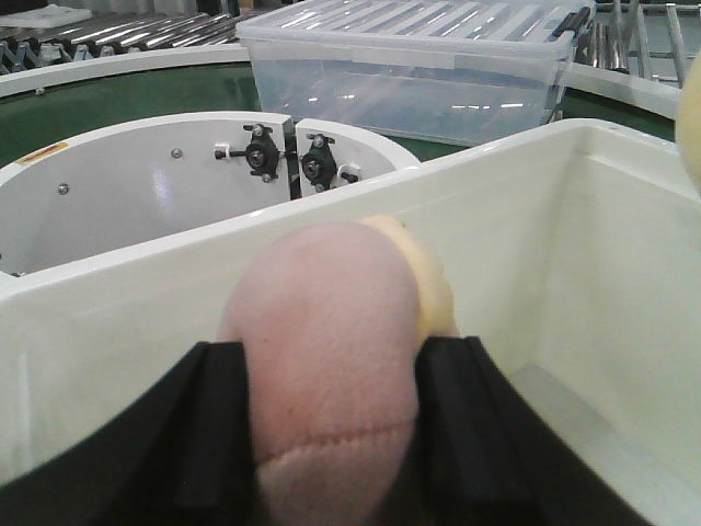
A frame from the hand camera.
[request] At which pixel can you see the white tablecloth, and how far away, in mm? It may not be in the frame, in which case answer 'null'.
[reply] null
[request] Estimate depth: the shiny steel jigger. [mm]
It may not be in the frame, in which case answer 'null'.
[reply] null
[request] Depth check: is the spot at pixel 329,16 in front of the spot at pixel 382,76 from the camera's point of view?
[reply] Nope
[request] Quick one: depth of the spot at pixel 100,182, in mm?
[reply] 963
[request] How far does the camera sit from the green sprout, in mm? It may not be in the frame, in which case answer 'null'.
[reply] null
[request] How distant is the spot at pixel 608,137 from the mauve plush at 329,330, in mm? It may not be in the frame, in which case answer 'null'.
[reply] 336
